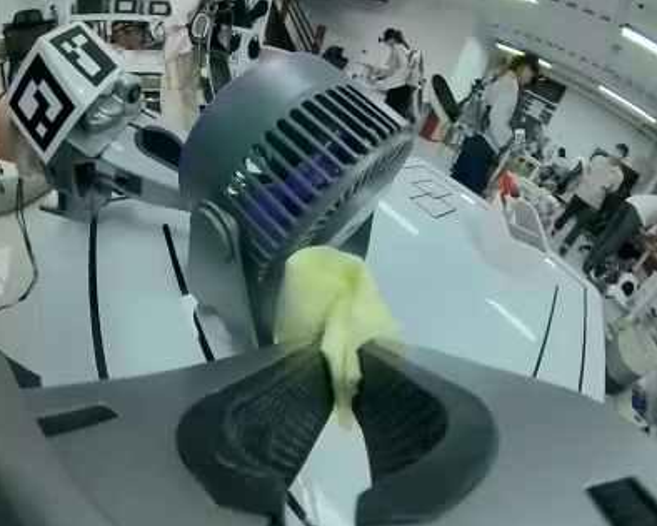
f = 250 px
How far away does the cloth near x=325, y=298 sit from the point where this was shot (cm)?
10.1 cm
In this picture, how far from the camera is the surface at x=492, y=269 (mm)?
364 mm
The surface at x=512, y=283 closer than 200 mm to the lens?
no
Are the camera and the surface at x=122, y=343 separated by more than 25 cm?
no
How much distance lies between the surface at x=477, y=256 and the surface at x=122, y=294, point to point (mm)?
469 mm
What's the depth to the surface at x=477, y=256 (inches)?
15.0 in
